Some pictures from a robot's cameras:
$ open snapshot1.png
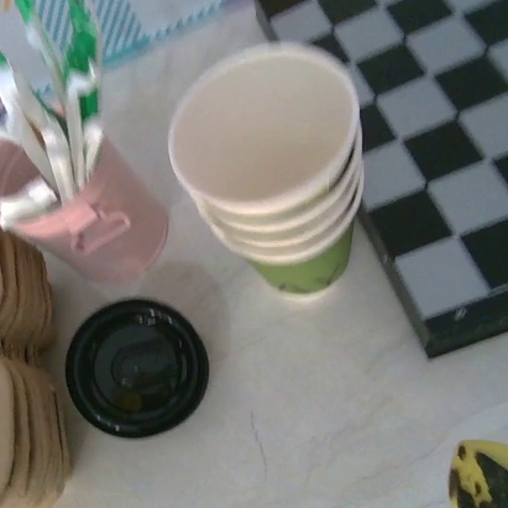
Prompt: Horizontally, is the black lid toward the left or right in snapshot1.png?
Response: left

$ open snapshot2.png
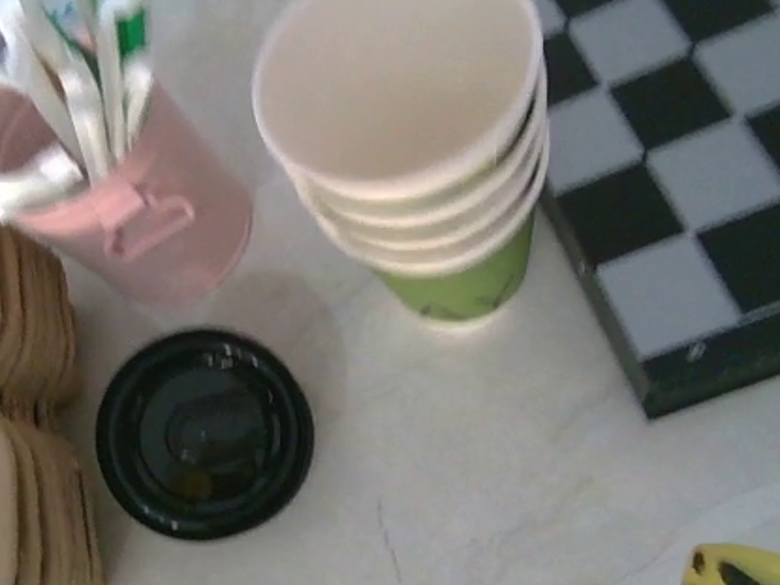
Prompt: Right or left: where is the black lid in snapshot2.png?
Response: left

